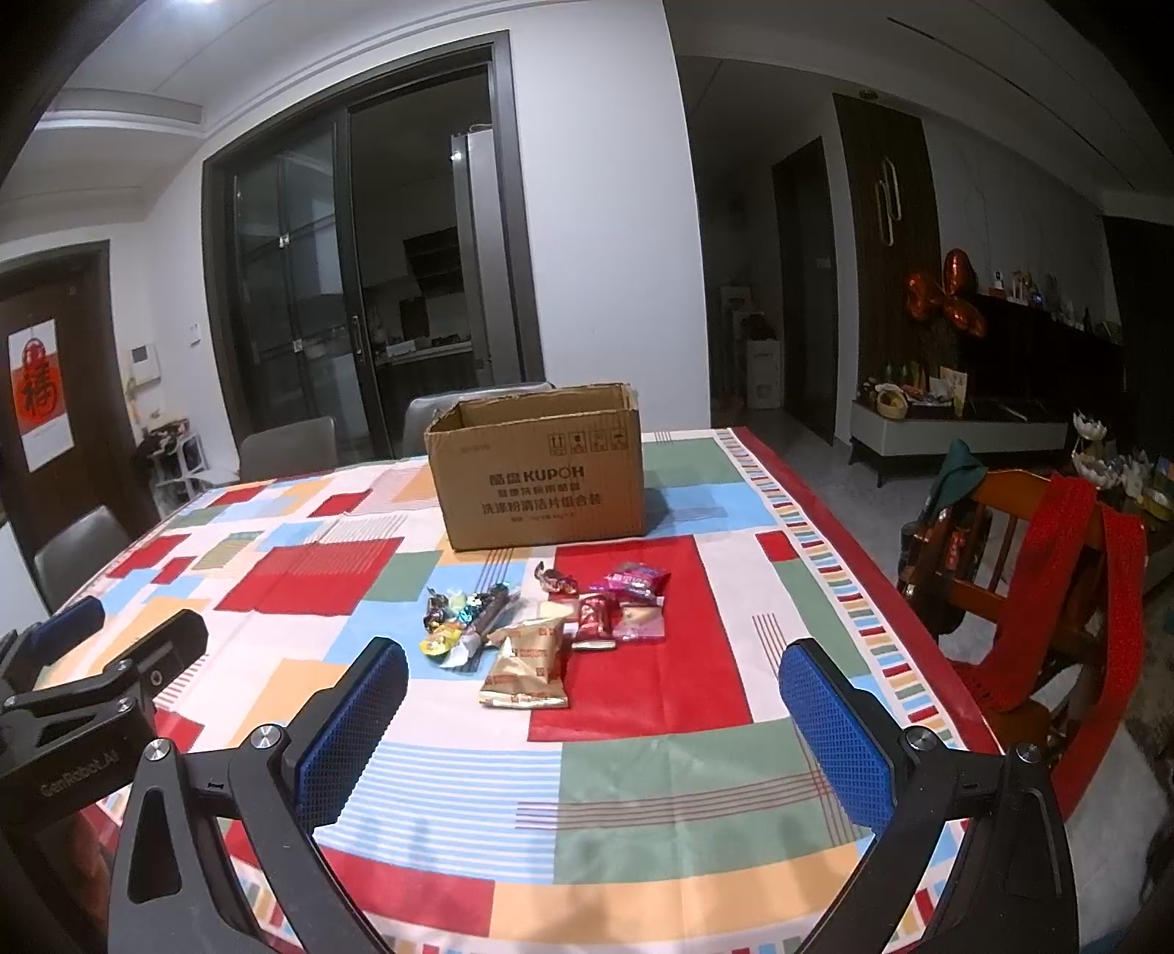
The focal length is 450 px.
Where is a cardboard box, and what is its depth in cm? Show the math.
Location: (548, 465)
Edge pixels: (433, 478), (641, 458)
Size in pixels = √((641 − 433)² + (478 − 458)²) = 209 px
Actual size ≈ 23.2 cm
Depth = focal length × actual size ÷ size in pixels = 450 × 23.2 ÷ 209 = 50.0 cm
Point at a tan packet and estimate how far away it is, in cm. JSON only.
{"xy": [523, 677], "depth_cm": 31.0}
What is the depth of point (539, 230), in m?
1.345
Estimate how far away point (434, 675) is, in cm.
34.6
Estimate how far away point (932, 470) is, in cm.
218.8
